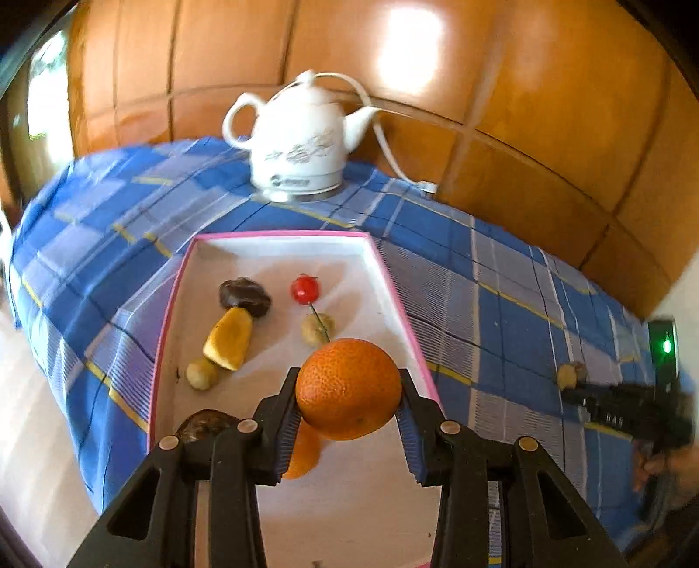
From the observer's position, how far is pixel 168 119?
49.9 cm

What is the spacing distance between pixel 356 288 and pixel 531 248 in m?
0.401

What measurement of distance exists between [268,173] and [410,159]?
278mm

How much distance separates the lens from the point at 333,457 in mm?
156

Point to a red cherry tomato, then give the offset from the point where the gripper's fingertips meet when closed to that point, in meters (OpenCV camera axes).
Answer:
[305, 289], offset (-0.035, -0.048, 0.094)

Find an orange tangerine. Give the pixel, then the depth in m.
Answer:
(348, 388), 0.088 m

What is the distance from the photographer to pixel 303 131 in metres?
0.295

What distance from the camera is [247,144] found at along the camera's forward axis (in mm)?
332

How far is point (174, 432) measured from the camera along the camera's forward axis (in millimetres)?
142

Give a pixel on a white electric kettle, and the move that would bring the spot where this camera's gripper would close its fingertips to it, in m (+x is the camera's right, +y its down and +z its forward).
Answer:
(301, 148), offset (-0.061, -0.240, 0.177)

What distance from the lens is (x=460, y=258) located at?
1.142 feet

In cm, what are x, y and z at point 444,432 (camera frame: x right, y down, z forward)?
(3.0, 3.9, 7.3)

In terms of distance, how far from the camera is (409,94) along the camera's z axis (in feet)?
1.193

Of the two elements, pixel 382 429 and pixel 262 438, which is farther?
pixel 382 429

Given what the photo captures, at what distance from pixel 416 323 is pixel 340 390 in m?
0.177

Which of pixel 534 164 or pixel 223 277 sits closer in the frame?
pixel 223 277

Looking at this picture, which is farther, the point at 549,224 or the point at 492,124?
the point at 549,224

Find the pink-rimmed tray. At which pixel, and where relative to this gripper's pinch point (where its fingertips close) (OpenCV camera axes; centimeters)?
(388,286), offset (3.6, -5.0, 10.2)

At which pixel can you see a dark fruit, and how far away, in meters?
(243, 296), 0.194 meters

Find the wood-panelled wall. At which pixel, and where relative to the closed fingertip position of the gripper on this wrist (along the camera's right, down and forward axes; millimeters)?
(524, 109), offset (312, -379, 168)

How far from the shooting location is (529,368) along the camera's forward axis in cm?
24.3

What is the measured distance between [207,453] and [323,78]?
574 mm

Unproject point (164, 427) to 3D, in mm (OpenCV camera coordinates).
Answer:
(-120, 81, 132)
